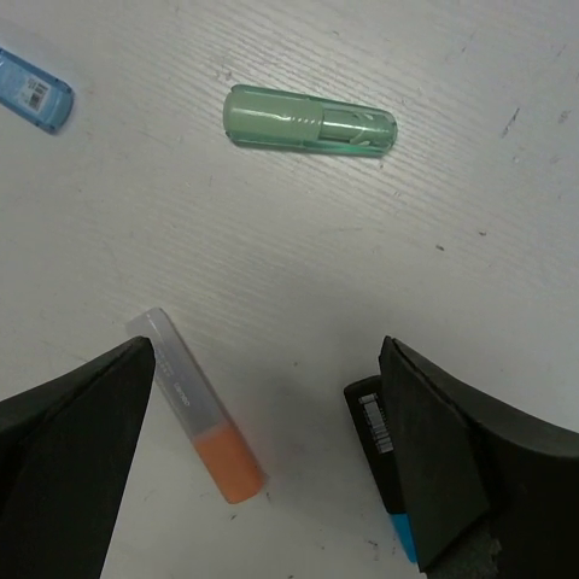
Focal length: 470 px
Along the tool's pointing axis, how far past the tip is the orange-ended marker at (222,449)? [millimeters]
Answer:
Approx. 16 mm.
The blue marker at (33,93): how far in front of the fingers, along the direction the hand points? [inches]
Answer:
Approx. 5.9 in.
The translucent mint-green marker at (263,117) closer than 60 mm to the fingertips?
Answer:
No.
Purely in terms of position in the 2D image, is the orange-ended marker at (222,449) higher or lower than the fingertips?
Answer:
Lower.
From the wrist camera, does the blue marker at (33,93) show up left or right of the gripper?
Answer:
Left.
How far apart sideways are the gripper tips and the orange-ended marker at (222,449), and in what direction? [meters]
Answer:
0.029 m to the left.
